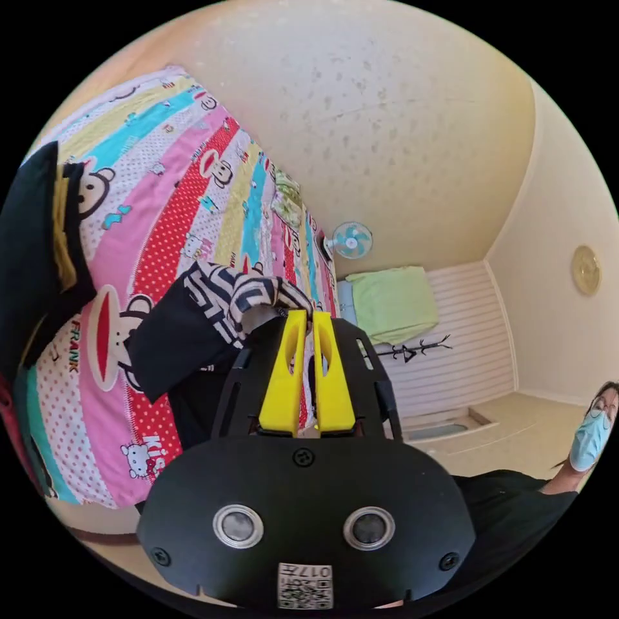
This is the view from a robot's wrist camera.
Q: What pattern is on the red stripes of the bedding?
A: Small white polka dots
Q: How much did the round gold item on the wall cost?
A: I can't tell its price from a photo.
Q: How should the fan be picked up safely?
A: Switch it off first and hold it by its base or stand, keeping clear of the blades.
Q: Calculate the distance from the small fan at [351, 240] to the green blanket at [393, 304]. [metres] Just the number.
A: 1.15
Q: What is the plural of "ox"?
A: Oxen
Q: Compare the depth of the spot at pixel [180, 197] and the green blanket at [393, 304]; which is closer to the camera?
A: spot at pixel [180, 197]
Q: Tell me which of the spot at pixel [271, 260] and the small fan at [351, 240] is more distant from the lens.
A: small fan at [351, 240]
